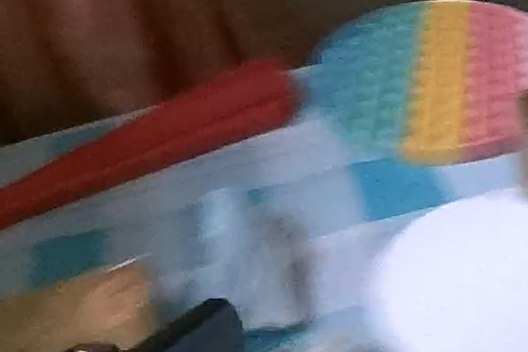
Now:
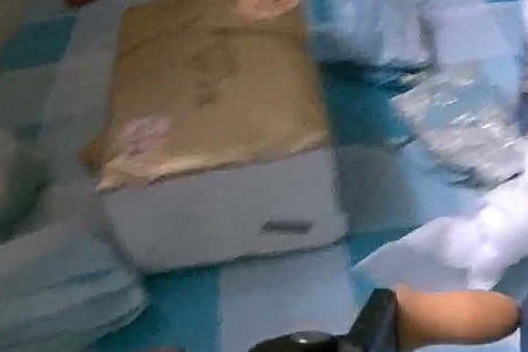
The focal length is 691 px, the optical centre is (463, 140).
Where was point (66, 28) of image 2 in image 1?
out of view
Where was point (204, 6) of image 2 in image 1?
[56, 311]
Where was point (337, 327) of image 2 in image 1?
out of view
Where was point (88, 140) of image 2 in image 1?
out of view
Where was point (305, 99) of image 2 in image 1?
out of view
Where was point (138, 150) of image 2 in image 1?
out of view
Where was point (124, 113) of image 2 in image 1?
out of view
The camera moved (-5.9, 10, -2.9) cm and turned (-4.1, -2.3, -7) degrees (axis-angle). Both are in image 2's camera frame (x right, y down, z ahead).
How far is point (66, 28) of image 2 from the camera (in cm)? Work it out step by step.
Same point in image 1: out of view, so can't triangulate
Estimated depth: about 40.6 cm
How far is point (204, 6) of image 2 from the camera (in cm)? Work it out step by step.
Same point in image 1: (56, 311)
Lens distortion: too large to triangulate
Estimated depth: about 31.2 cm
